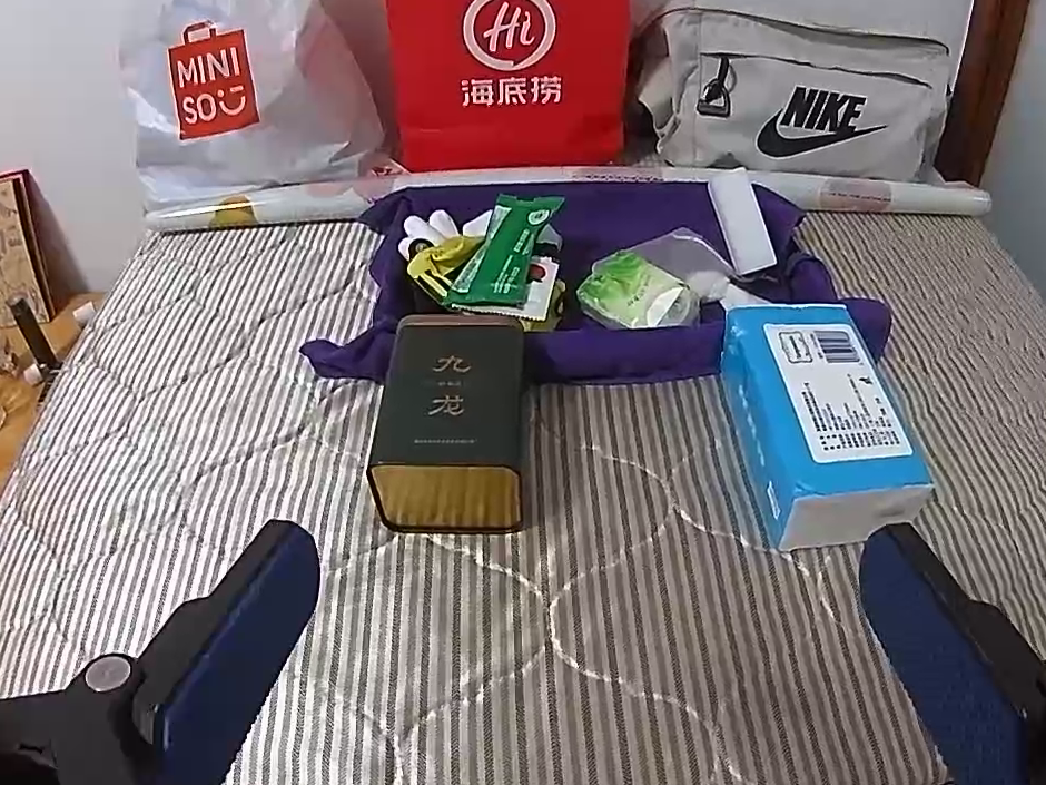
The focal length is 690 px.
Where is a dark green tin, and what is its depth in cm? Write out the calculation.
Position in the image: (452, 422)
Edge pixels: (374, 425), (525, 425)
Apparent size = 525 - 374 = 151 px
Actual size ≈ 8.2 cm
Depth = focal length · actual size / apparent size = 690 · 8.2 / 151 = 37.5 cm
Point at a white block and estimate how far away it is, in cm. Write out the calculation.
Position in the image: (741, 222)
Edge pixels: (725, 172), (758, 271)
Apparent size = √((758 - 725)² + (271 - 172)²) = 104 px
Actual size ≈ 8.1 cm
Depth = focal length · actual size / apparent size = 690 · 8.1 / 104 = 53.7 cm
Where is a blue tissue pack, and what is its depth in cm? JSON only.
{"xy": [825, 428], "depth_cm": 36.9}
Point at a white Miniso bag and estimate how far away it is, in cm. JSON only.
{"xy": [235, 43], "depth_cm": 49.7}
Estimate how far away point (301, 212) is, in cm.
59.4
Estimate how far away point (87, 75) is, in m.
0.620
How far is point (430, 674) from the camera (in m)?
0.310
